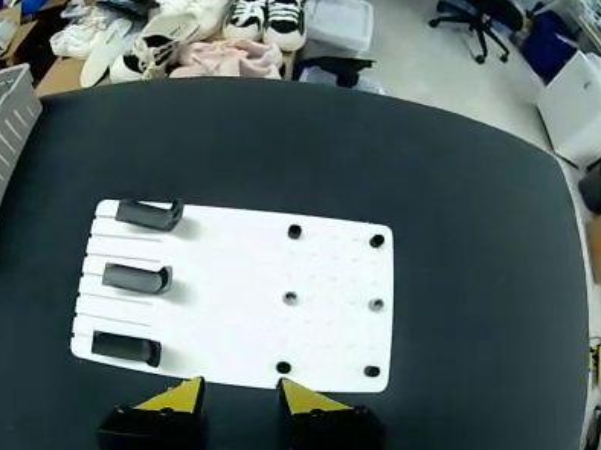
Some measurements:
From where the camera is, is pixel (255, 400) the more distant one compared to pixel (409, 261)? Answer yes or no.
No
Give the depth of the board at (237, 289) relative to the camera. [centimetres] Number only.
27.5
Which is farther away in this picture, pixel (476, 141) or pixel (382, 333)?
pixel (476, 141)
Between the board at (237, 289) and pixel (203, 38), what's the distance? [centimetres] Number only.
73.7
